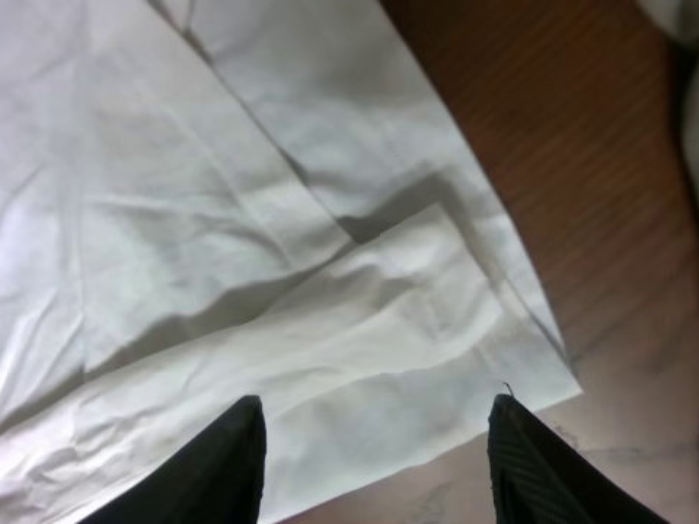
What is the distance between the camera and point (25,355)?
239mm.

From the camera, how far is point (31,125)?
207mm.

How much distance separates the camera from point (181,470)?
66mm.

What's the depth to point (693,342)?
177mm.

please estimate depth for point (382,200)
187mm.

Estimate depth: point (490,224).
182mm.

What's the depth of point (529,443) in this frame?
72mm.

